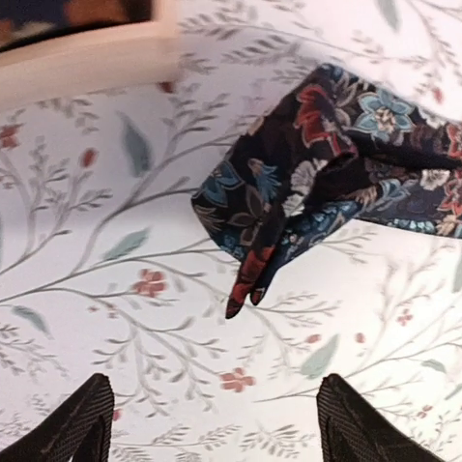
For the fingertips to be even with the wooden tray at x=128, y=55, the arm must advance 0.05 m.
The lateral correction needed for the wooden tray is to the left.
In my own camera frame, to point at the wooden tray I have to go up.
